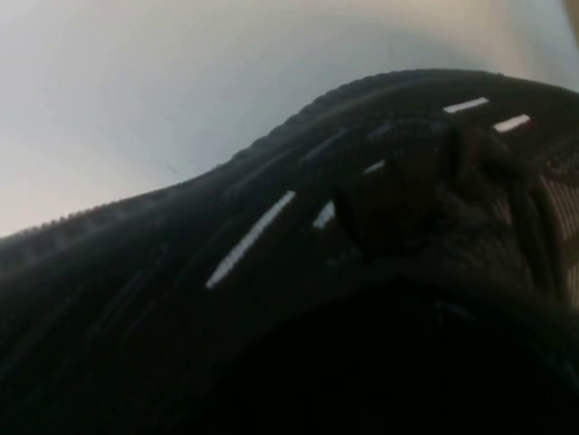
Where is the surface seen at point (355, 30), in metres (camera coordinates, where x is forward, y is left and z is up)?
(0.241, -0.033, 0.085)

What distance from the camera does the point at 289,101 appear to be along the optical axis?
24.4 cm

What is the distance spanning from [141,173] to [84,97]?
41 mm

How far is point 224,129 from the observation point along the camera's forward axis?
24.5 centimetres

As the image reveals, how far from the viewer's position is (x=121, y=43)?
0.789ft

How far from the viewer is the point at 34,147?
0.800 ft

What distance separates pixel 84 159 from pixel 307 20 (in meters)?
0.116

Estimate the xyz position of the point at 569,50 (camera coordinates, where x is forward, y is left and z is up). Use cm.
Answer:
(24.3, -12.7, 7.7)

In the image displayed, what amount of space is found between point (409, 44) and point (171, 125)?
111 mm

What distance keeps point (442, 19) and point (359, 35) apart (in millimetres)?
37

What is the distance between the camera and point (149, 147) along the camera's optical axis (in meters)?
0.244

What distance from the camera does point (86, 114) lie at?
9.55 inches

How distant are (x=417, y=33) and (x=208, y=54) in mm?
93

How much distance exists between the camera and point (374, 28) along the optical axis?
24.1 cm

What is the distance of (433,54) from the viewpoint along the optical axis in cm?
24.2

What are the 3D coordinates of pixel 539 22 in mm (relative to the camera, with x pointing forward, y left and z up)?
(241, -113, 89)

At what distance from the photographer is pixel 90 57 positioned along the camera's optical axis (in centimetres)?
24.1

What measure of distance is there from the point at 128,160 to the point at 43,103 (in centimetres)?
4.4
